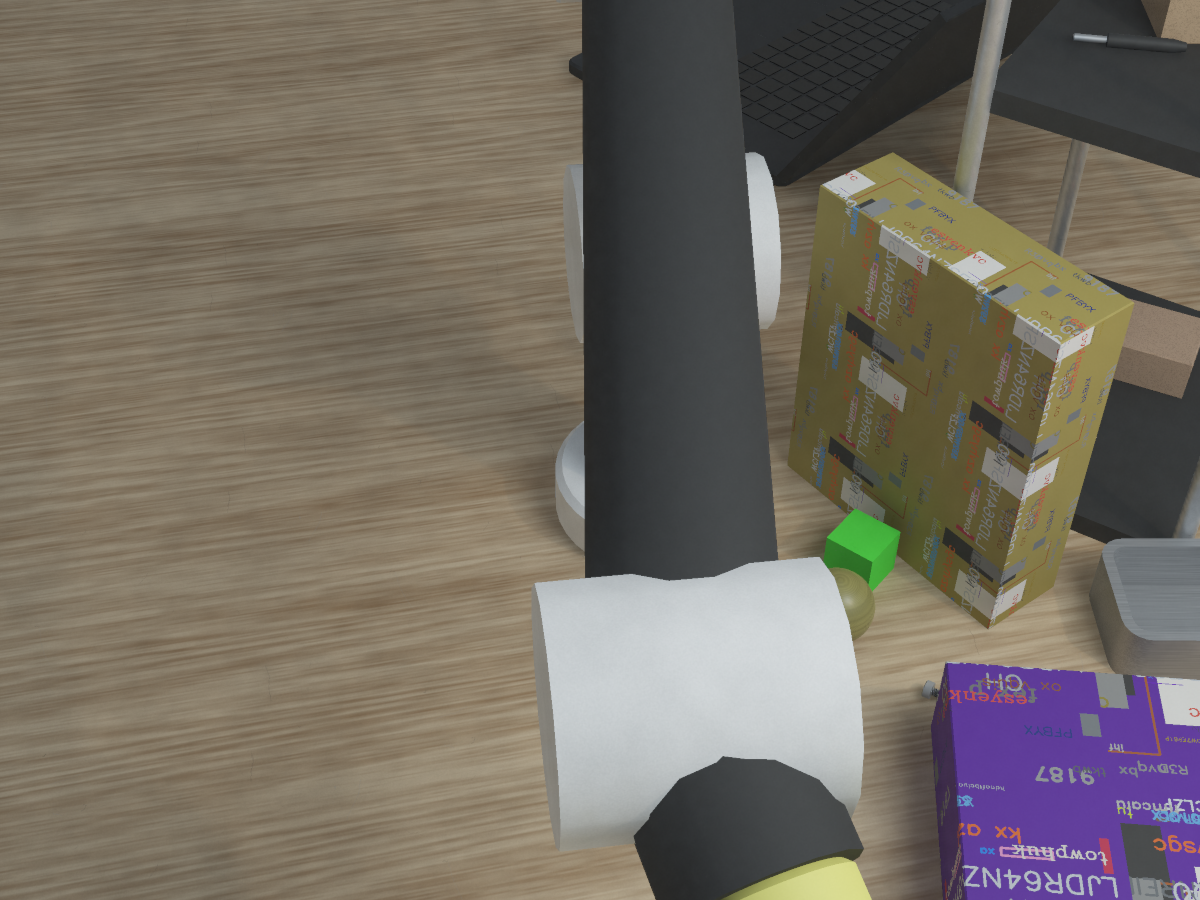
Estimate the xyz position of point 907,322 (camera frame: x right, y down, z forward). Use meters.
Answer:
(0.164, -0.068, 0.889)

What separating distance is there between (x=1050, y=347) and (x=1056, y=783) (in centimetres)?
21.0

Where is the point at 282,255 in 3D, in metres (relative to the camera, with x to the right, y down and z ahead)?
(-0.228, -0.140, 1.200)

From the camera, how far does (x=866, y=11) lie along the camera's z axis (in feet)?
4.743

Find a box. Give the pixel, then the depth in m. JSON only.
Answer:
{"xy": [951, 382], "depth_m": 0.880}

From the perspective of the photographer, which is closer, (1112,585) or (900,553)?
(1112,585)

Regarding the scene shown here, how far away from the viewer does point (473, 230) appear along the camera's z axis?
48.22 inches

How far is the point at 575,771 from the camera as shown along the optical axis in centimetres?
53.8

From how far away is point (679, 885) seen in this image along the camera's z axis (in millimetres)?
541

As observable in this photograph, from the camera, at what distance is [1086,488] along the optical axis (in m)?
1.011

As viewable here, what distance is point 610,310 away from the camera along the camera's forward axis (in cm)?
65.7

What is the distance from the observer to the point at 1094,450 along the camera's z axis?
1.036 meters

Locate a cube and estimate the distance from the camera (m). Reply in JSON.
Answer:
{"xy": [863, 547], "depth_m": 0.950}

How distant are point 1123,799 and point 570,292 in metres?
0.386

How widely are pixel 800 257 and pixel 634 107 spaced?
0.511 m

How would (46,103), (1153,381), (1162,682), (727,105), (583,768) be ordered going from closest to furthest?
(583,768) → (727,105) → (1162,682) → (1153,381) → (46,103)

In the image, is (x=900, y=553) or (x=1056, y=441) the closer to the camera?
(x=1056, y=441)

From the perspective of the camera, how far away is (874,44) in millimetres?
1404
